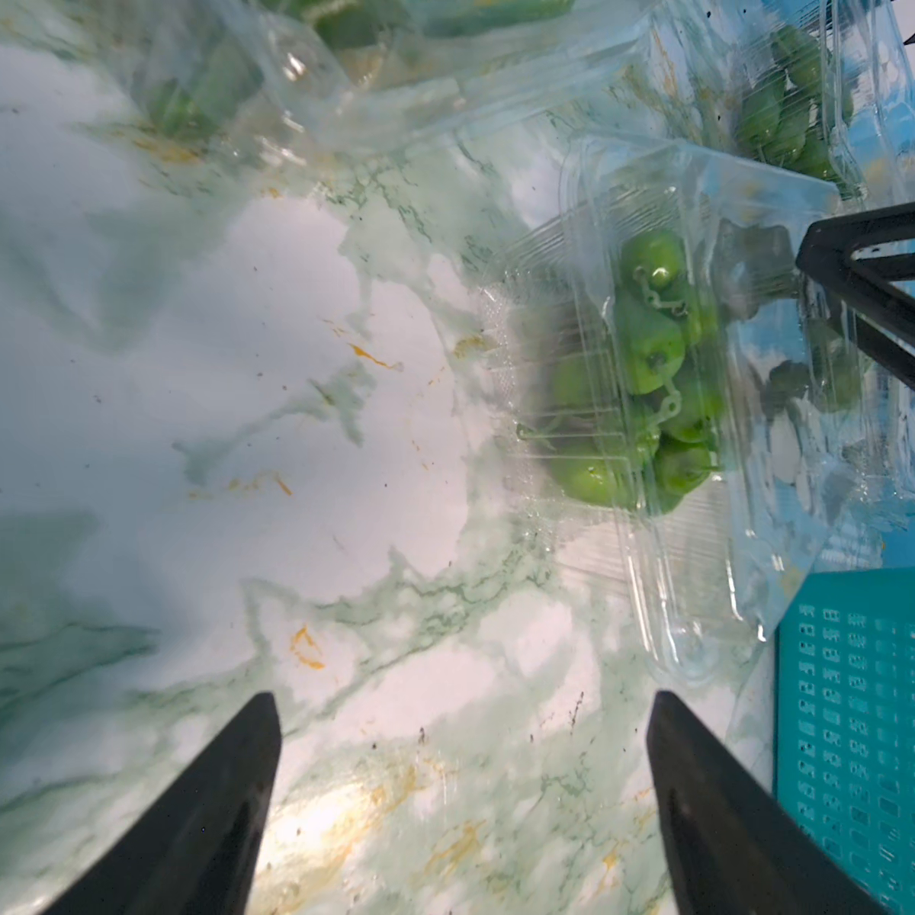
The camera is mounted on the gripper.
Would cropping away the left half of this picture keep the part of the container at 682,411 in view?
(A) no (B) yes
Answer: (B)
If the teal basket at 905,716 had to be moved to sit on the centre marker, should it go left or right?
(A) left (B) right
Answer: (A)
